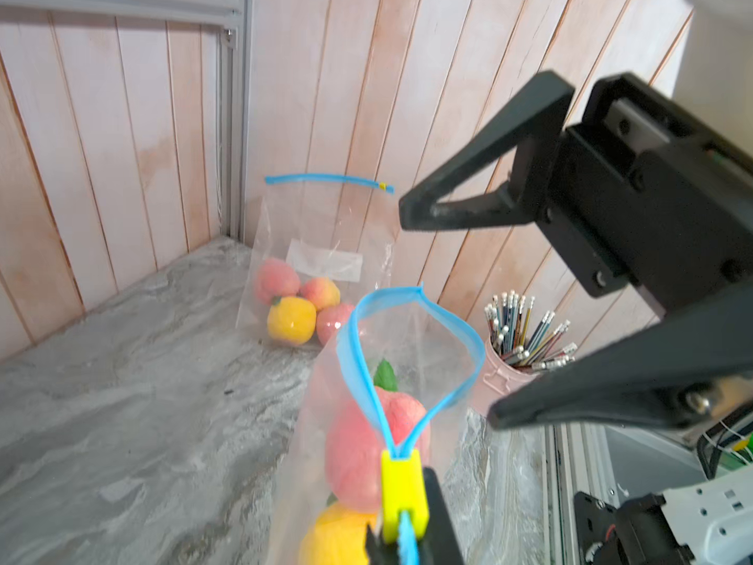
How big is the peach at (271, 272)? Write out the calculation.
Physical span: about 5.9 cm
Edge pixels: (267, 259), (280, 296)
Span in pixels = sqrt((280 - 267)^2 + (296 - 259)^2) = 39 px
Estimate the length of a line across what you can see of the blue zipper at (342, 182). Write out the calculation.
Physical span: about 23.0 cm
Edge pixels: (265, 177), (391, 186)
Span in pixels = sqrt((391 - 265)^2 + (186 - 177)^2) = 126 px
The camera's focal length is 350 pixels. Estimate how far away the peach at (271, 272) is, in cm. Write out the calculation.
Distance = focal length * physical span / span in pixels = 350 * 5.9 / 39 = 52.9 cm
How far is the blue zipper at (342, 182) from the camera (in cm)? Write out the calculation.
Distance = focal length * physical span / span in pixels = 350 * 23.0 / 126 = 63.9 cm
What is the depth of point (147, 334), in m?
0.498
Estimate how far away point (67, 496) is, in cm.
34.7
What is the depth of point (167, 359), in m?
0.480
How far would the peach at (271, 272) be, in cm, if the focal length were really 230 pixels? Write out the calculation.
Distance = focal length * physical span / span in pixels = 230 * 5.9 / 39 = 34.8 cm
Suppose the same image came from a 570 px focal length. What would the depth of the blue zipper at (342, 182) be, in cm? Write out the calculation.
Distance = focal length * physical span / span in pixels = 570 * 23.0 / 126 = 104.0 cm
